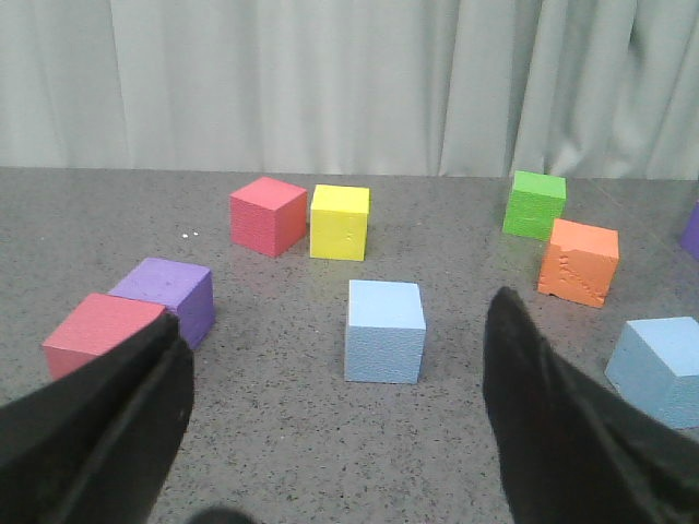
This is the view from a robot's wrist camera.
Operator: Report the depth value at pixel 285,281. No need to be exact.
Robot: Its depth is about 55 cm.
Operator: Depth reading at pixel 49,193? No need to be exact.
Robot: About 68 cm.
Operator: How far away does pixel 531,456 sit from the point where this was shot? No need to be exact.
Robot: Approximately 9 cm.
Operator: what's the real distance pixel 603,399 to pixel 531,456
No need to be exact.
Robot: 2 cm or so.
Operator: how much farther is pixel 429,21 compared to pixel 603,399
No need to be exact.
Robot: Roughly 61 cm.
